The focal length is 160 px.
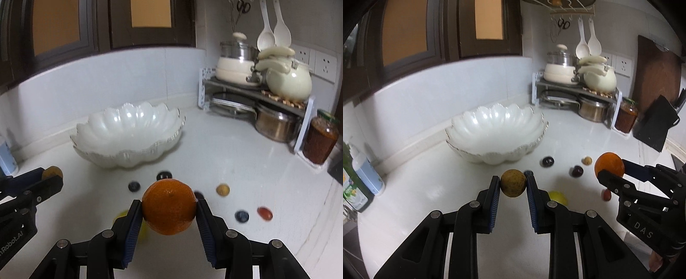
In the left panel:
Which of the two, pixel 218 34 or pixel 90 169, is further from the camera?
pixel 218 34

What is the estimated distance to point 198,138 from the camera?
0.44m

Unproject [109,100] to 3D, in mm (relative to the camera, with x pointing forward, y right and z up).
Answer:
(494, -205, 134)

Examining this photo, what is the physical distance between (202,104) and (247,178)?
1.256 feet

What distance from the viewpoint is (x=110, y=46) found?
466 millimetres

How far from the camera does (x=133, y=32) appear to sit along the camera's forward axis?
47.6cm

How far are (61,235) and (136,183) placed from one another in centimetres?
17.1

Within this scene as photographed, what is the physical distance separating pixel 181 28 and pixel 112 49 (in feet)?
0.98

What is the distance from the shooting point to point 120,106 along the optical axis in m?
0.52

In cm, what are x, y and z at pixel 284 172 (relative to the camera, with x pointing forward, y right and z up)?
(30.1, 27.0, -6.9)

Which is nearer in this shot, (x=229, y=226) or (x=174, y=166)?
(x=229, y=226)

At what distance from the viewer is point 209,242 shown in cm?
7.0

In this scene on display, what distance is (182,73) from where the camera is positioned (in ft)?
1.91

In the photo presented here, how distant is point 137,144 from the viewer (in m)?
0.40

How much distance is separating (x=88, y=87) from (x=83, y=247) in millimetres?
490

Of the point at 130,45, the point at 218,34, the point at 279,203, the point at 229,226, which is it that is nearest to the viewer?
the point at 229,226

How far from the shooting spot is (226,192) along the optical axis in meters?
0.25

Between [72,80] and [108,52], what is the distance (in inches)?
6.42

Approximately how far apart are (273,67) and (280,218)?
360 millimetres

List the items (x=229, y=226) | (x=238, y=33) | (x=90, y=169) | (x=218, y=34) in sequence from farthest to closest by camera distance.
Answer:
(x=218, y=34) > (x=238, y=33) > (x=90, y=169) > (x=229, y=226)

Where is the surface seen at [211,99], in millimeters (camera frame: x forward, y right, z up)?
(515, 131, 136)

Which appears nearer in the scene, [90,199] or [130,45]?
[90,199]

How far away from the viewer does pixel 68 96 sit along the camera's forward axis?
0.41 meters
